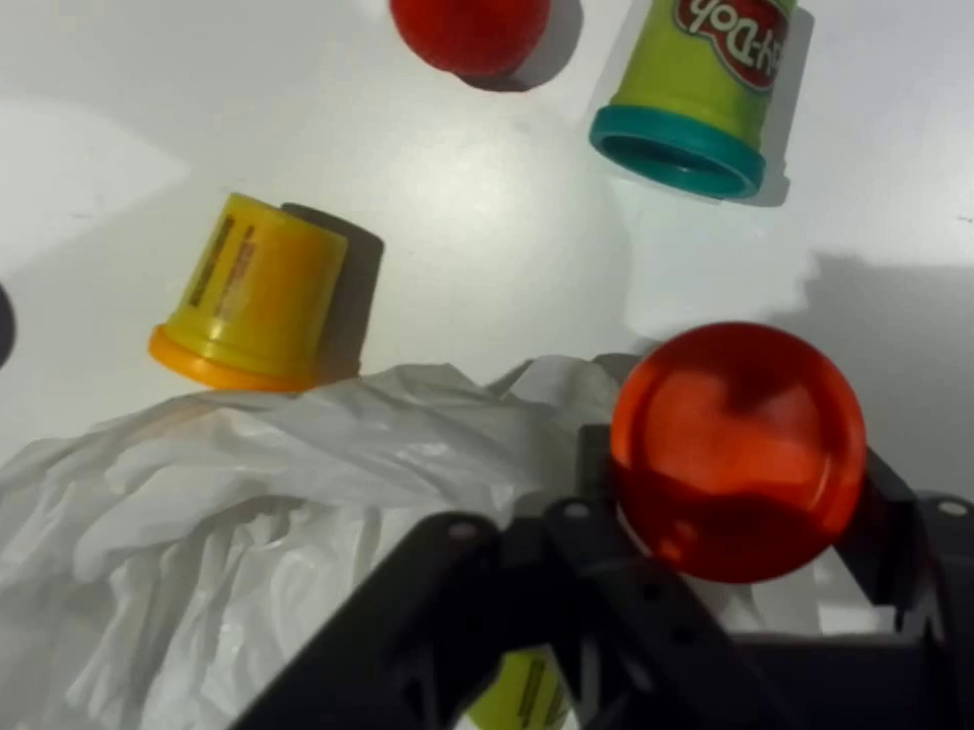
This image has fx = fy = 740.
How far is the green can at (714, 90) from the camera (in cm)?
19.6
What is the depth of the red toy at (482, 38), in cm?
21.2
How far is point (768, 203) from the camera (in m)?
0.24
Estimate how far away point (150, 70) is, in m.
0.26
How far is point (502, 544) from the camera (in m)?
0.12
